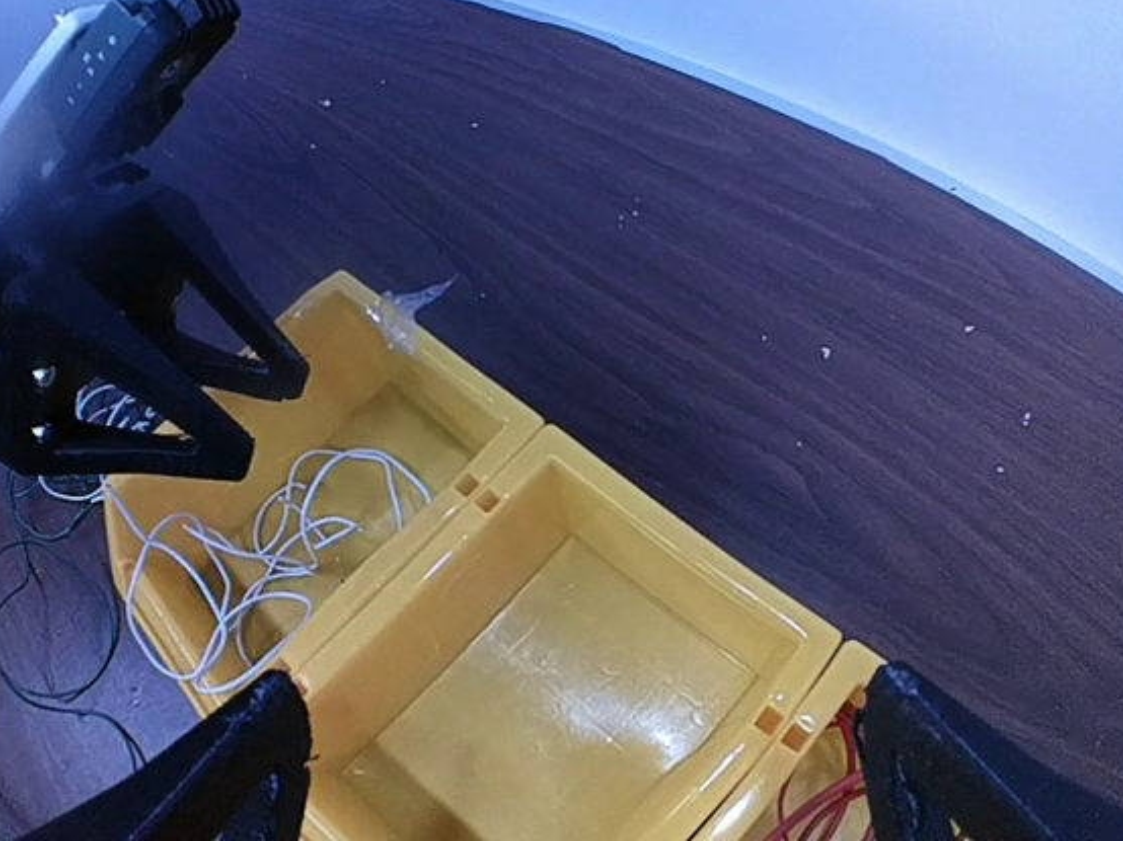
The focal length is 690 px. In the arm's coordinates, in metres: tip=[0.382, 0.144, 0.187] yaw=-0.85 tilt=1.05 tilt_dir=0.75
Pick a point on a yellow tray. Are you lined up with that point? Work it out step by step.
Yellow tray: at (572, 669)
Where the gripper would land if it went straight down: (619, 762)
Error right in the image ~ -0.018 m
Error up in the image ~ 0.039 m
Image right, in the arm's axes = (cos(yaw), sin(yaw)) = (cos(-0.85), sin(-0.85)) = (0.660, -0.751)
Image up, in the arm's axes = (-sin(yaw), cos(yaw)) = (0.751, 0.660)
Move = error right * image right + error up * image up = -0.018 * (0.660, -0.751) + 0.039 * (0.751, 0.660) = (0.017, 0.039) m
Target = tip + move = (0.382, 0.144) + (0.017, 0.039) = (0.399, 0.183) m
Length of the move = sqrt(0.017**2 + 0.039**2) = 0.043 m
Lined up (within 0.02 m)? 0.043 >= 0.02, so no
